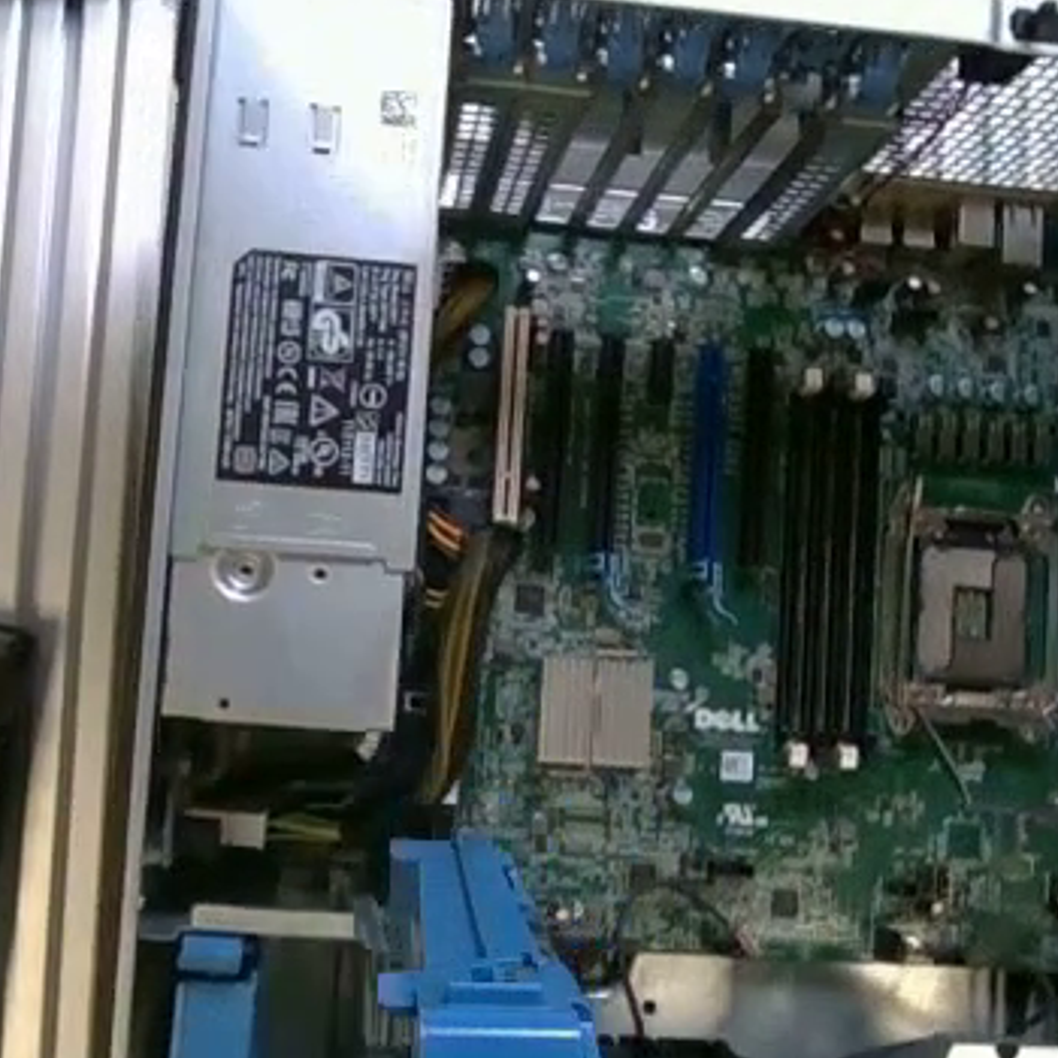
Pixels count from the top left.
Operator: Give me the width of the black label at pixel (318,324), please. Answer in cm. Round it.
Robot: Roughly 5 cm
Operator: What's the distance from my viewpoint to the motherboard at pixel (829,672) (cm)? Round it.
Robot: Roughly 48 cm
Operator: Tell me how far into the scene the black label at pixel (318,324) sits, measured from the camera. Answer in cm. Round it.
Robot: Roughly 33 cm
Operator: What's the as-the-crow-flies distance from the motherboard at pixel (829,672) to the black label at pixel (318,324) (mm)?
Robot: Roughly 270 mm
